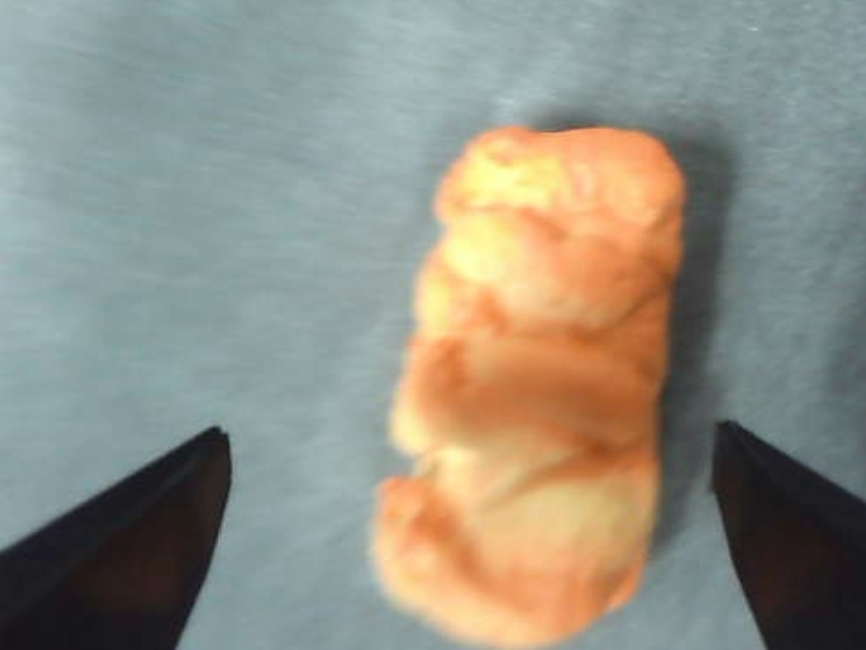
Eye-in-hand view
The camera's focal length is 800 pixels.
The bread @ (535, 376) is positioned to the gripper's right.
